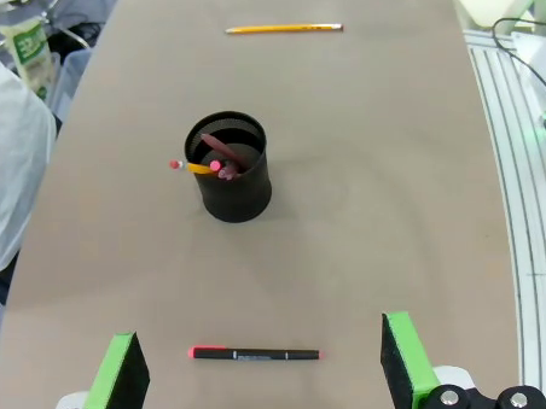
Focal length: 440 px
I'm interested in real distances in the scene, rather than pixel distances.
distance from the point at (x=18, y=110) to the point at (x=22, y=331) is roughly 0.35 metres
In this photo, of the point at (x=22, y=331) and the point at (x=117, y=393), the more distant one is the point at (x=22, y=331).
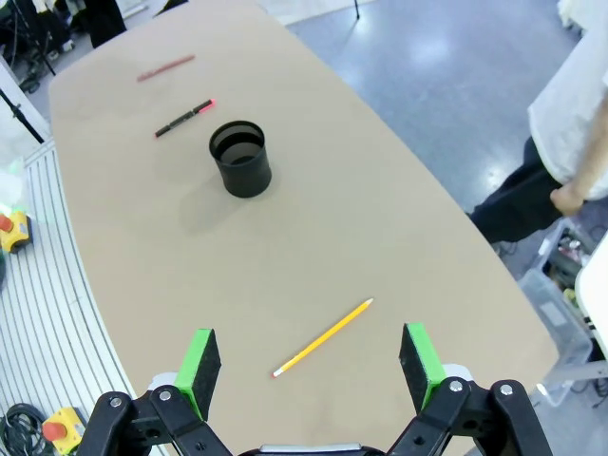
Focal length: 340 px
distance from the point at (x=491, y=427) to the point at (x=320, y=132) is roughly 0.57 metres
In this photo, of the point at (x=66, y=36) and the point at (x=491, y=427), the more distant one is the point at (x=66, y=36).
